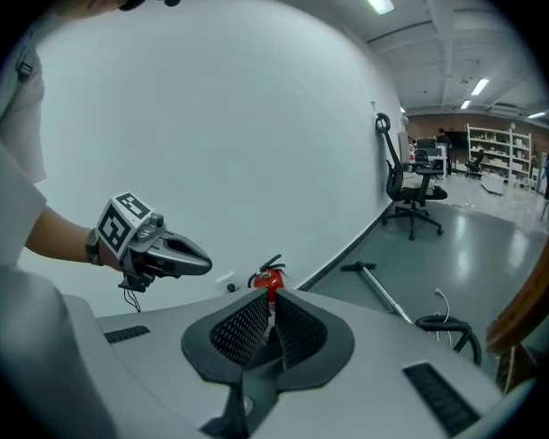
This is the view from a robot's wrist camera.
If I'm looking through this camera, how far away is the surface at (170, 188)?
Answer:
38.9 cm.
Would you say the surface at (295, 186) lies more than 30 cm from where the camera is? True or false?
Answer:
True.
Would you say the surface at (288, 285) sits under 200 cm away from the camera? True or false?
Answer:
True.
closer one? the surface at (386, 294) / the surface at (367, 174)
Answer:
The surface at (386, 294).
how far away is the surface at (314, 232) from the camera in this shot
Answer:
78.5 cm.
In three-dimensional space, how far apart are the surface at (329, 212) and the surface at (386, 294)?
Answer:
60.3 cm.
